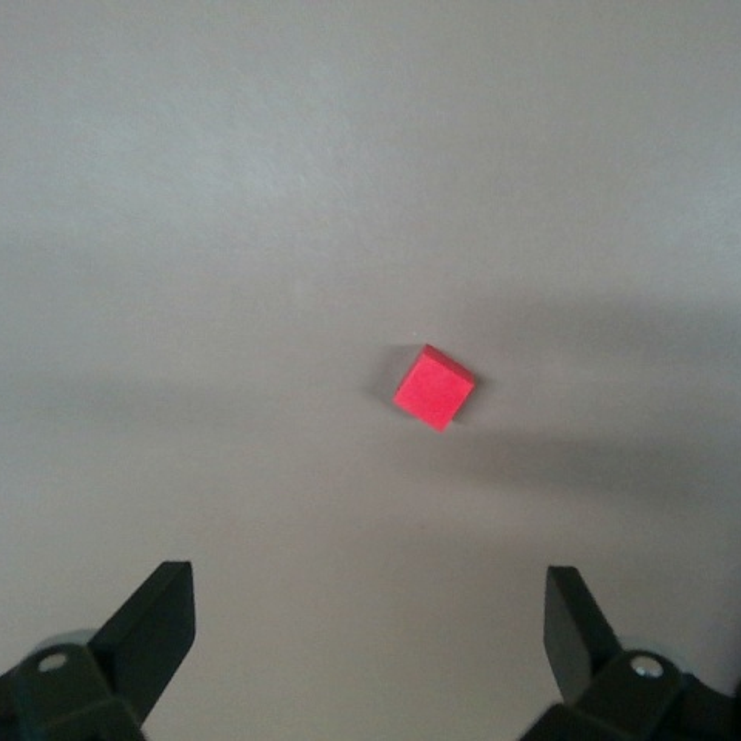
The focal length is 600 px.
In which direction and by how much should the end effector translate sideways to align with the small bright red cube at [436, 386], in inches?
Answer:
1.1 in to the right.
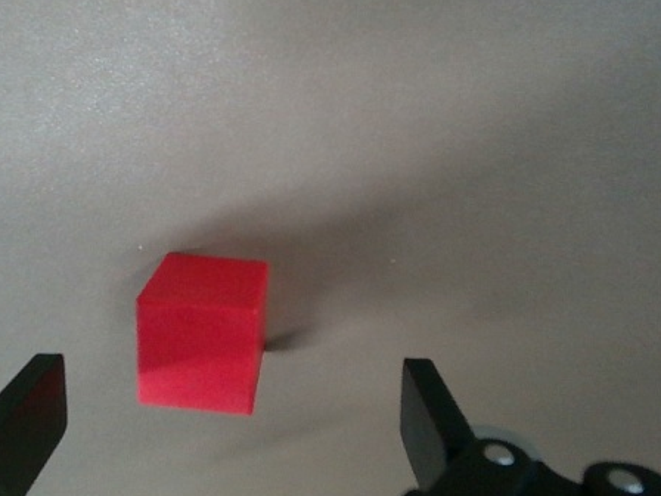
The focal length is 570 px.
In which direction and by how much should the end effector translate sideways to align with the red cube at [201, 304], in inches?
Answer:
0.4 in to the left.
